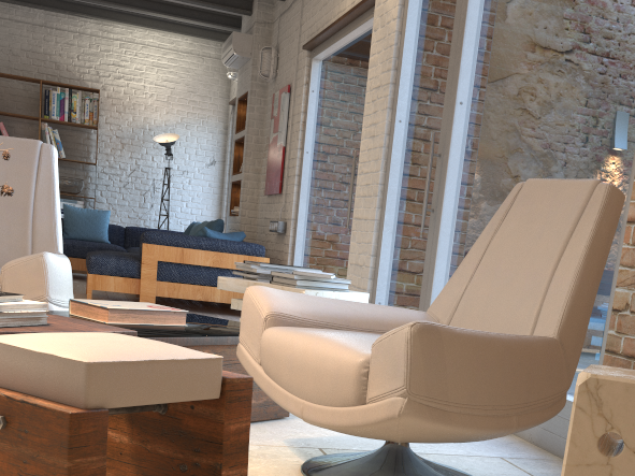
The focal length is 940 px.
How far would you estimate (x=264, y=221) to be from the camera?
32.5ft

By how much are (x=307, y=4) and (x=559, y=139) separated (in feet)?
16.7

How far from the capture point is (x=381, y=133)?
6216 mm

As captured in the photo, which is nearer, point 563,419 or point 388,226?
point 563,419

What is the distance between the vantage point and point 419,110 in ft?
19.2

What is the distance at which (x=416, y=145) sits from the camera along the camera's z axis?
5841 millimetres

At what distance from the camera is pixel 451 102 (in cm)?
517

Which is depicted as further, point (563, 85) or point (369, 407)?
point (563, 85)

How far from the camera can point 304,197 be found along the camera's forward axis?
338 inches

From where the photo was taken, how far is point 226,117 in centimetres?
1306

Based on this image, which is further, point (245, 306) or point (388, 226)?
point (388, 226)

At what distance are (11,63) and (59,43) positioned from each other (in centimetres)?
62

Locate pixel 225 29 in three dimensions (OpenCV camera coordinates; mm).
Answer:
(-1061, -2377, 12282)

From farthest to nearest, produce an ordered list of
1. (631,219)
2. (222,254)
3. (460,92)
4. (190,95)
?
(190,95) → (222,254) → (460,92) → (631,219)

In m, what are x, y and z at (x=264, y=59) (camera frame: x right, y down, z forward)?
(-0.48, -1.66, 9.88)

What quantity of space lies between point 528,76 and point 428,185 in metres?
0.95

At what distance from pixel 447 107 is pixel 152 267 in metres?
3.74

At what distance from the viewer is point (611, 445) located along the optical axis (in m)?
1.79

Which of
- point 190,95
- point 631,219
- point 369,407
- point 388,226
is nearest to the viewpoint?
point 369,407

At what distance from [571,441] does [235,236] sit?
7170mm

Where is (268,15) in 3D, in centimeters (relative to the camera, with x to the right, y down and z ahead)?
(-46, -215, 1036)

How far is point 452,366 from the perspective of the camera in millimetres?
2321

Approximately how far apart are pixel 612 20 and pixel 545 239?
1.17 metres
